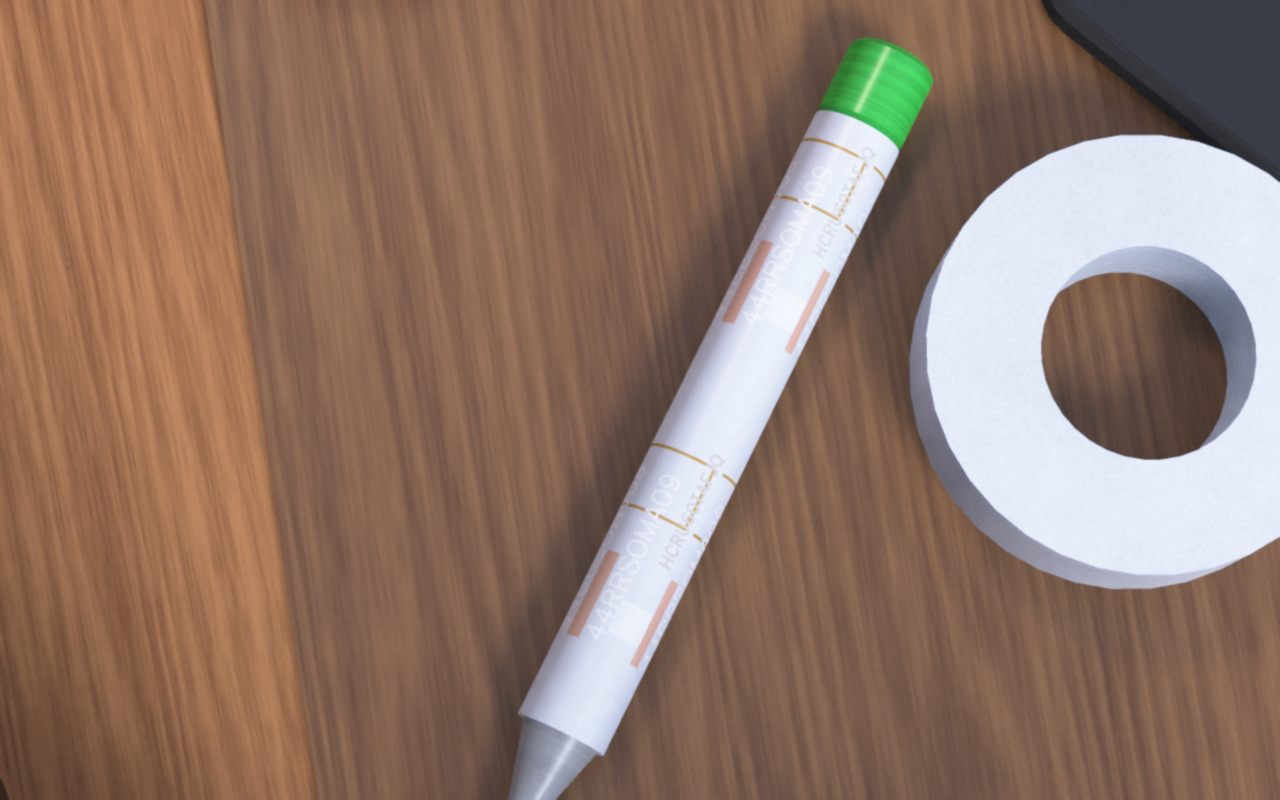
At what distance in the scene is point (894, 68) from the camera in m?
0.499

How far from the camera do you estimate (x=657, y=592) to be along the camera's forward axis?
0.485 meters

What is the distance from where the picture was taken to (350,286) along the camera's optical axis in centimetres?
50.3

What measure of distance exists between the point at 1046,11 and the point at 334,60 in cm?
11.0

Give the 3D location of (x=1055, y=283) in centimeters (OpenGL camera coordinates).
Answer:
(6.1, 1.7, -48.9)

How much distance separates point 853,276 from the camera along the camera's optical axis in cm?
50.7

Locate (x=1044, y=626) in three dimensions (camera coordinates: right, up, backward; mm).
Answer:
(61, -34, -500)

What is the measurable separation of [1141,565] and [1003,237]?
2.05 inches

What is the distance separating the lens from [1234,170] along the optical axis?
49.3 centimetres

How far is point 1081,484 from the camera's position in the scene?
484mm

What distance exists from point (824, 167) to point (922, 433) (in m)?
0.043

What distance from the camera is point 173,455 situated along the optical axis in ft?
1.636

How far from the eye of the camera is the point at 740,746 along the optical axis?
0.495m

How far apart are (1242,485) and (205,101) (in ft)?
0.546
